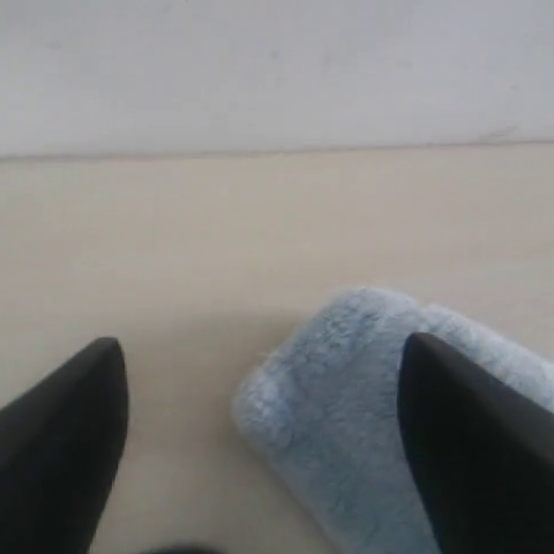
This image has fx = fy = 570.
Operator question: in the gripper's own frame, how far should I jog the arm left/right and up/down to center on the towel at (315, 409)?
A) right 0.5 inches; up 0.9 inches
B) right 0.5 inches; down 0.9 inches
B
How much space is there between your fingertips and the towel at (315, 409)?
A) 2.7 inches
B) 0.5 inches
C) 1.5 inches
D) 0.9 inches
C
